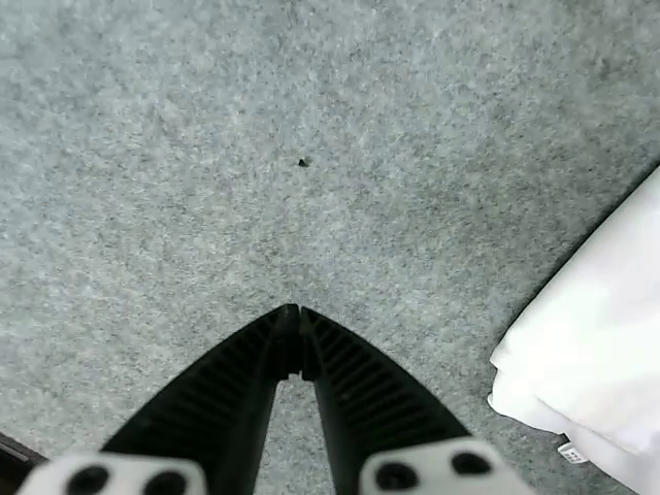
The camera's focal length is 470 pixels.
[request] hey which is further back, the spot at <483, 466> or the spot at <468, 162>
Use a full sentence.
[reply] Between the spot at <483, 466> and the spot at <468, 162>, the one lying at greater depth is the spot at <468, 162>.
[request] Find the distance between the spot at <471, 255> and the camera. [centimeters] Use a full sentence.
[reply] The estimated depth of the spot at <471, 255> from the camera is 20 cm.
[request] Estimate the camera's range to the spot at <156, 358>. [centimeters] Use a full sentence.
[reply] The range from the camera to the spot at <156, 358> is 22 cm.
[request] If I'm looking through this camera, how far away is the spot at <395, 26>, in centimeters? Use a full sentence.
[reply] The image puts the spot at <395, 26> at a depth of 16 cm.
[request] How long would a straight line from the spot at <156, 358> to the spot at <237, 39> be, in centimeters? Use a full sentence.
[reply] As the crow flies, the spot at <156, 358> to the spot at <237, 39> is 15 cm.
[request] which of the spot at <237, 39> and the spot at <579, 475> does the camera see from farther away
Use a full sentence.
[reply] For the spot at <237, 39> versus the spot at <579, 475>, the deeper object is the spot at <579, 475>.
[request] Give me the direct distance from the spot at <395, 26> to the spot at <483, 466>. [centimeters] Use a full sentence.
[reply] Measured in 3D, the distance from the spot at <395, 26> to the spot at <483, 466> is 14 cm.
